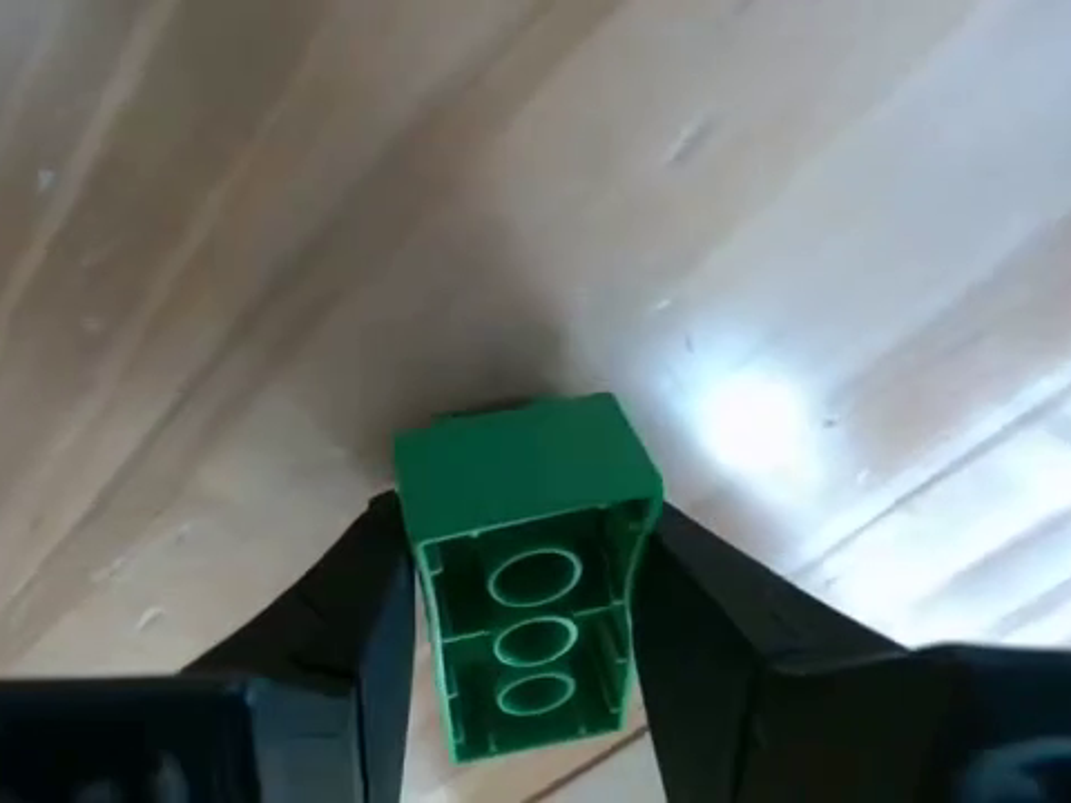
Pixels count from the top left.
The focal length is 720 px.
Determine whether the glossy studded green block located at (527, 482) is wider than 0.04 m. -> no
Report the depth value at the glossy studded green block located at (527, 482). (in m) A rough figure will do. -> 0.09
